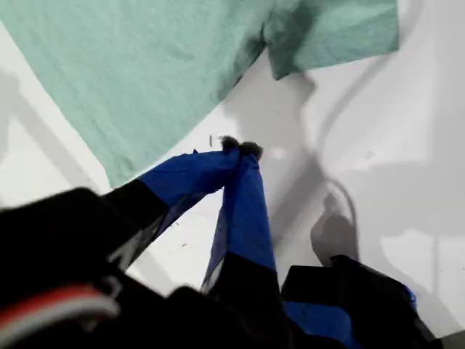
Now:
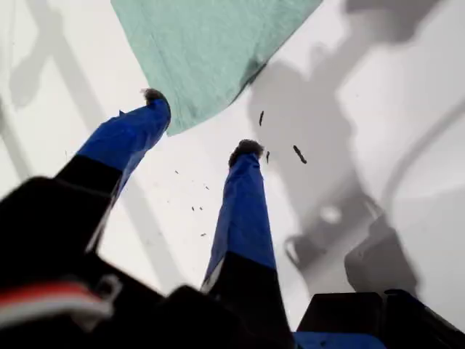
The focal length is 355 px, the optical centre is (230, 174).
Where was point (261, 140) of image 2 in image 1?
[199, 147]
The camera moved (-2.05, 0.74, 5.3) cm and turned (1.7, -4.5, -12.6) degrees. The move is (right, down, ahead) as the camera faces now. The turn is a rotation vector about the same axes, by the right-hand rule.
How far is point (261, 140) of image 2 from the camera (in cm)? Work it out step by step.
In image 1: (199, 147)
Lens distortion: small
Corrected for the turn = (199, 147) rotated by (-1.7, 4.5, 12.6) degrees = (232, 155)
Shift in x = 232 - 261 = -29 px
Pixels from centre = 232 - 230 = 2 px
Depth = (focal length * move right - pixels from centre * move ahead) / shift = (355 * (-2.05) - 2 * 5.3) / (-29) = (-727.75 - 10.6) / (-29) = -738.35 / (-29) = 25.5 cm
